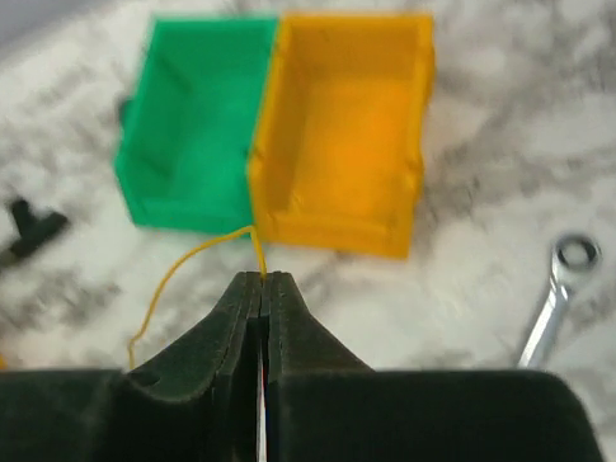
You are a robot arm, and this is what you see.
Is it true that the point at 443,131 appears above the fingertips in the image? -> yes
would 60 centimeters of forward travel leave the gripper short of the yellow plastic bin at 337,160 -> no
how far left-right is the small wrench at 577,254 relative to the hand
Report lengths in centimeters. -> 22.2 centimeters right
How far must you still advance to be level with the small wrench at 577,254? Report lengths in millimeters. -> 133 millimeters
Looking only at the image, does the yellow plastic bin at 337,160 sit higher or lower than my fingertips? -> higher
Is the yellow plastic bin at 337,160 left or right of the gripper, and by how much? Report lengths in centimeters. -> 5.3 centimeters right
